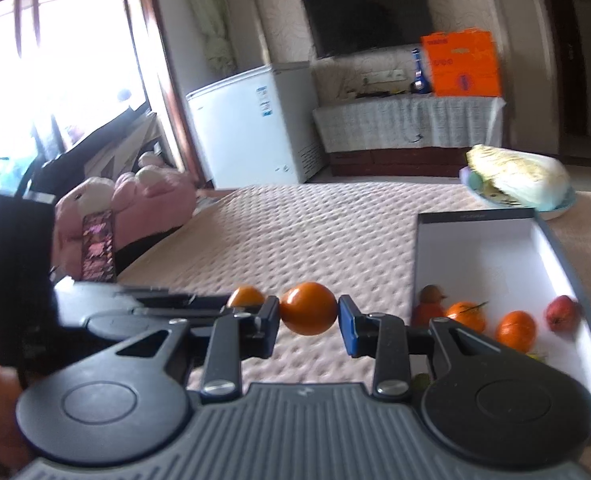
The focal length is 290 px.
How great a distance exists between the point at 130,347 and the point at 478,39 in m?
1.777

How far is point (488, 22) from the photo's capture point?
1.240 metres

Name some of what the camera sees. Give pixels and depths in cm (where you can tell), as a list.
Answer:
- pink plush toy [143,196]: 57.0 cm
- phone [98,246]: 50.9 cm
- plate [559,208]: 31.2 cm
- red fruit [562,312]

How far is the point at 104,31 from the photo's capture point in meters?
1.546

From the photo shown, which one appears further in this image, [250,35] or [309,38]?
[250,35]

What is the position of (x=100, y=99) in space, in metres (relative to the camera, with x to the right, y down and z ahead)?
(-1.526, -1.061, 1.734)

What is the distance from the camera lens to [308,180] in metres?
2.137

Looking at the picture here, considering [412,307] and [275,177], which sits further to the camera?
[275,177]

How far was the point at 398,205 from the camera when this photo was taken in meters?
0.495

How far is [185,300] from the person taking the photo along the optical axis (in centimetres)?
21.1

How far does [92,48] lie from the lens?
60.20 inches

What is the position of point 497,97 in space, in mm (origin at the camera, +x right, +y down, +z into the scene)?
(1102, -773, 1204)

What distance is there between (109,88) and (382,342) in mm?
2557

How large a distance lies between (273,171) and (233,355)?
2.057 m

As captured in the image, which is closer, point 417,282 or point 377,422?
point 377,422

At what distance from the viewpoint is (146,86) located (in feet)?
6.569

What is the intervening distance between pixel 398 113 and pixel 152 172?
4.977 ft

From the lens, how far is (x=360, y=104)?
169.4cm
